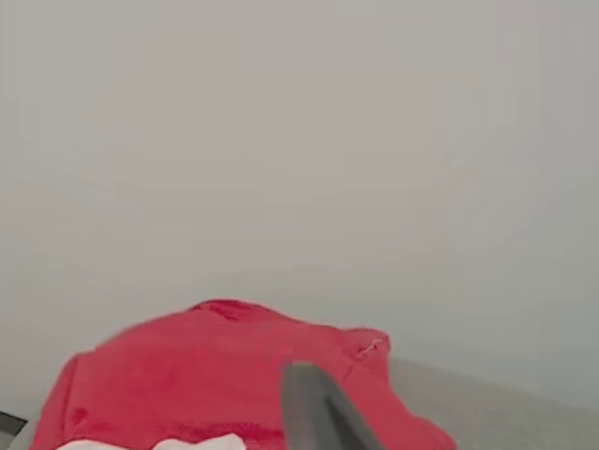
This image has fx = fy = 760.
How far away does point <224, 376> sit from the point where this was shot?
43.0 centimeters
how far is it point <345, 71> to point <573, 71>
15.2 centimeters
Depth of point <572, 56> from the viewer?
56.0 centimeters
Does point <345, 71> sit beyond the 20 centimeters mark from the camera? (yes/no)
yes
